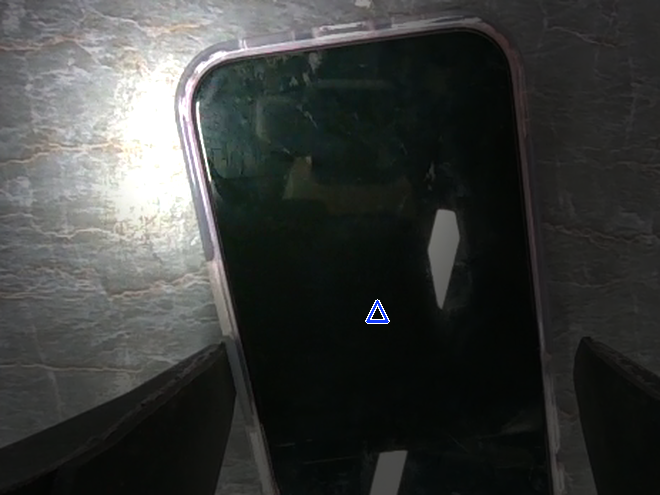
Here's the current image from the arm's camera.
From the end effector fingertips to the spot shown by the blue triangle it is 1.6 centimeters.
